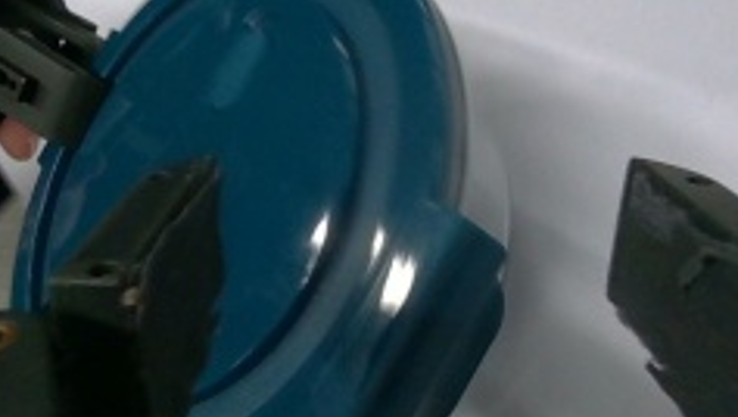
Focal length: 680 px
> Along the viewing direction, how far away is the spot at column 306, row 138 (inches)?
5.5 inches.
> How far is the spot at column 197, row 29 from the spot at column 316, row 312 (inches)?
3.7 inches.
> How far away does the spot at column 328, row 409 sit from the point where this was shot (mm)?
116 millimetres.
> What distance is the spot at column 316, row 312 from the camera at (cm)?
12.7 centimetres.
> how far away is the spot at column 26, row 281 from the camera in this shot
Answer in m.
0.195 metres.
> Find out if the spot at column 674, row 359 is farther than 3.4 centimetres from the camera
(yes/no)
Yes.
